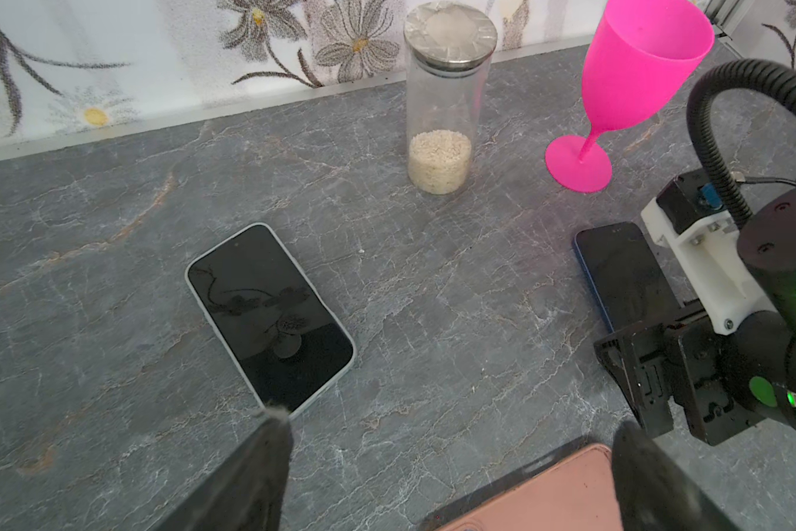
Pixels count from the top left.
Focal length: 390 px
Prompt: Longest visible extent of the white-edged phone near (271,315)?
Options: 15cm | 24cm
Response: 15cm

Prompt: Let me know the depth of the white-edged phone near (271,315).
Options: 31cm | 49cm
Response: 31cm

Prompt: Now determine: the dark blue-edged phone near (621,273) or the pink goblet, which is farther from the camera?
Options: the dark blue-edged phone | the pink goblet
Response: the dark blue-edged phone

